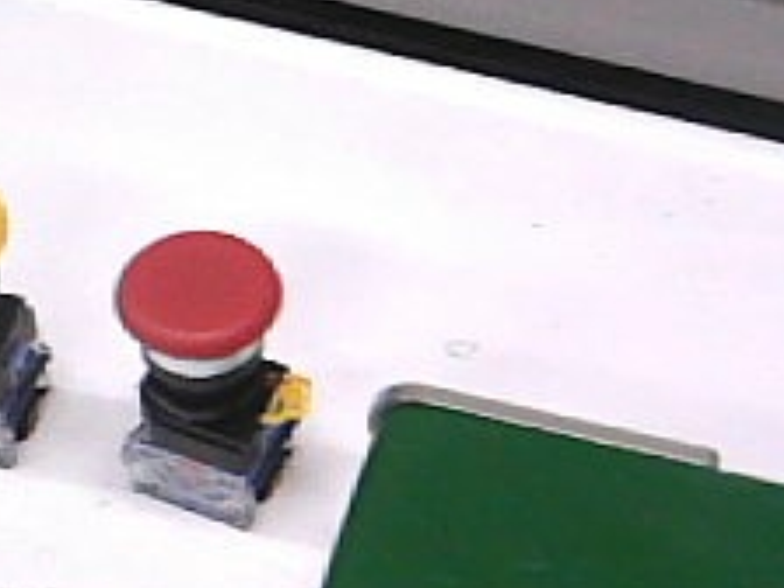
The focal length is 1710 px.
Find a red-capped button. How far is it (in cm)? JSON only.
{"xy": [201, 295], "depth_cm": 39.8}
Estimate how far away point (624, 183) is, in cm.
54.5
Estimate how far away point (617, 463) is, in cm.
38.8
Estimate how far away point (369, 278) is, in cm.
50.6
